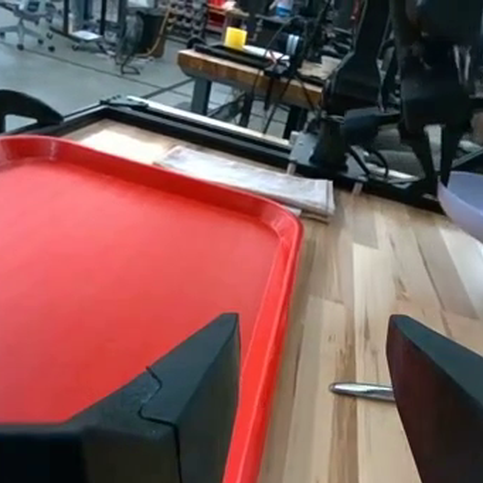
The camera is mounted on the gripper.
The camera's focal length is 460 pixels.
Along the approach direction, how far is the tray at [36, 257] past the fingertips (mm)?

Approx. 255 mm

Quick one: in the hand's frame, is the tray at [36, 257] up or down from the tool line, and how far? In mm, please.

Down: 71 mm

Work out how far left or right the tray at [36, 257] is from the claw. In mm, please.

Left: 210 mm

